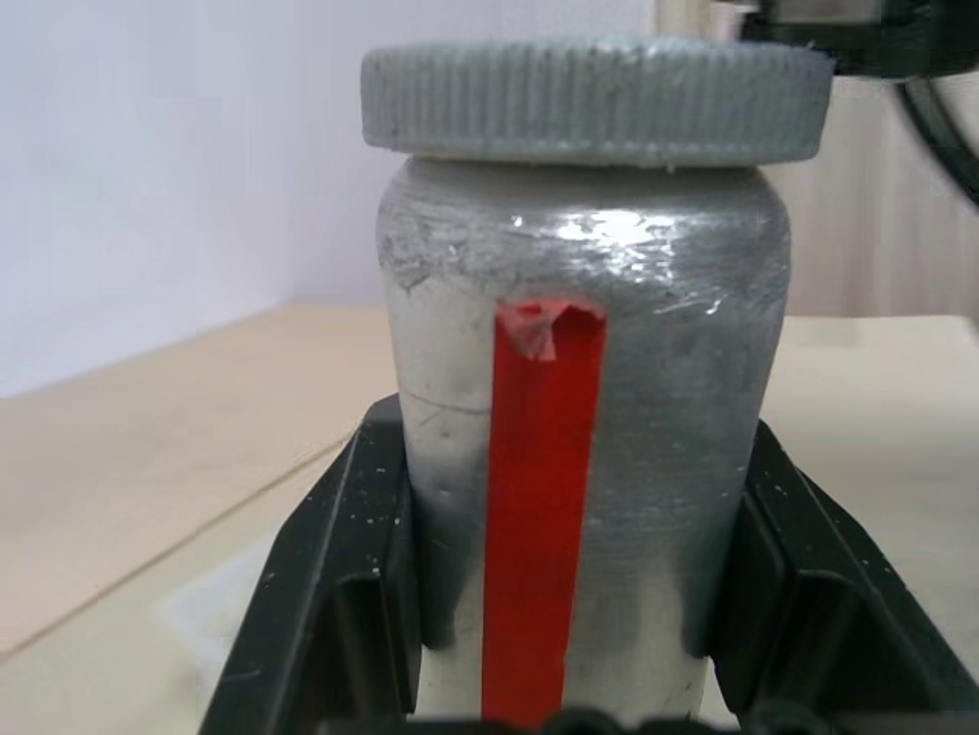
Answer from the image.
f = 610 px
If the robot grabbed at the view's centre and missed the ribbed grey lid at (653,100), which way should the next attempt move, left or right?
right
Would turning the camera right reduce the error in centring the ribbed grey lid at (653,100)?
yes
